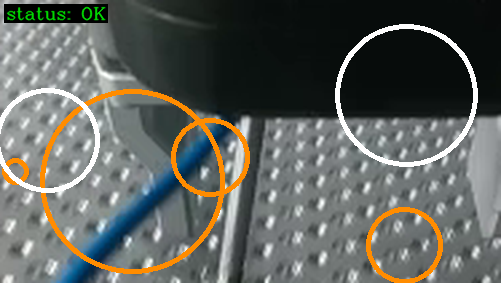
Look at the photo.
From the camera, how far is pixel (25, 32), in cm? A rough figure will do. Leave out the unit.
46

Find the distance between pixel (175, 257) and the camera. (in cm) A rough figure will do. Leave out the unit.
28

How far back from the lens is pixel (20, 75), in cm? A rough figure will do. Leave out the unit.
40

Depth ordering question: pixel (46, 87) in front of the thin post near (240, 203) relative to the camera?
no

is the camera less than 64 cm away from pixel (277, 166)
yes

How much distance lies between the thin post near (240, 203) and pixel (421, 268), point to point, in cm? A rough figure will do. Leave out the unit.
9

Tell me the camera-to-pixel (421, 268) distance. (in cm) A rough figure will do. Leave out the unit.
29

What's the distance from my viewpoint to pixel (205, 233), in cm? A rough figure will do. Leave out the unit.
29

